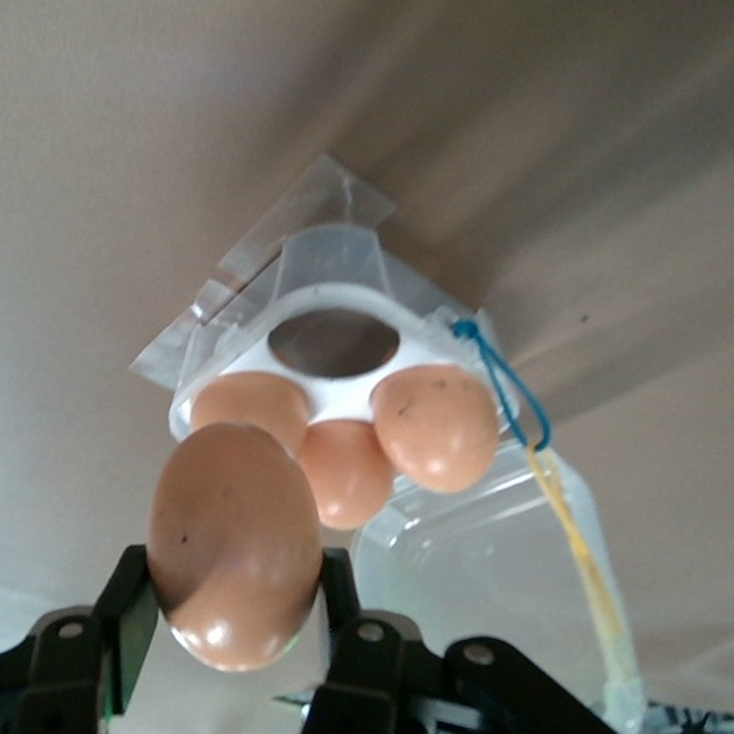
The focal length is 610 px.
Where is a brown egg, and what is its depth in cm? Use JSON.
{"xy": [236, 534], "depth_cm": 14.0}
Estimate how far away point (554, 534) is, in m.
0.217
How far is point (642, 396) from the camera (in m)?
0.257
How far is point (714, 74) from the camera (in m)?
0.154
